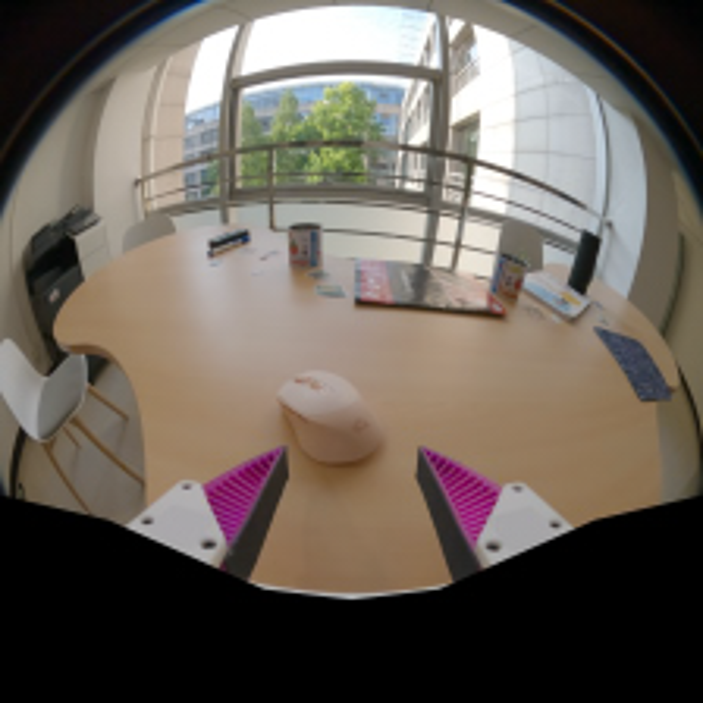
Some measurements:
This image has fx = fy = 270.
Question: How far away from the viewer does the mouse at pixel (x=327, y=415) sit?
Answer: Maybe 221 millimetres.

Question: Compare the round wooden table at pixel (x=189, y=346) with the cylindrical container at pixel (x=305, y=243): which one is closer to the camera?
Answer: The round wooden table is in front.

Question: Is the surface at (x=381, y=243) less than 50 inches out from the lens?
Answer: no

